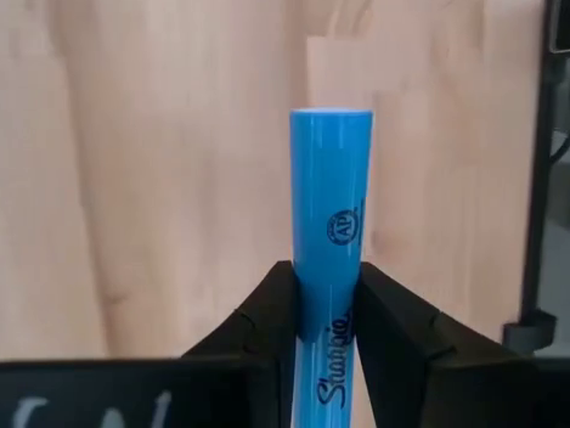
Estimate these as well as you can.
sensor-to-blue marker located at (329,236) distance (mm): 88
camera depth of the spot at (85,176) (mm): 226
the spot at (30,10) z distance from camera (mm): 204
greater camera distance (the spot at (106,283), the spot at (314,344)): spot at (106,283)
